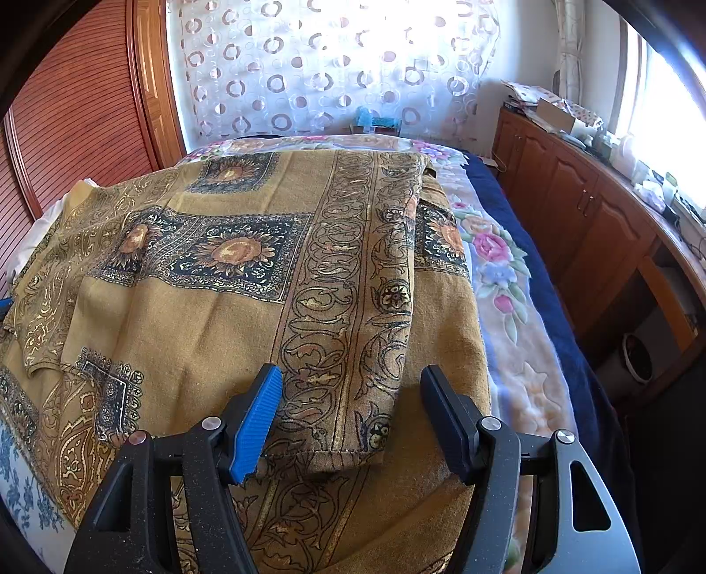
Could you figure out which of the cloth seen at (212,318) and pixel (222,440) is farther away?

the cloth seen at (212,318)

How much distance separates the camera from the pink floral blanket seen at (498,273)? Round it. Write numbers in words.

fifty-six centimetres

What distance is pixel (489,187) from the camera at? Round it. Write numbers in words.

eighty-eight centimetres

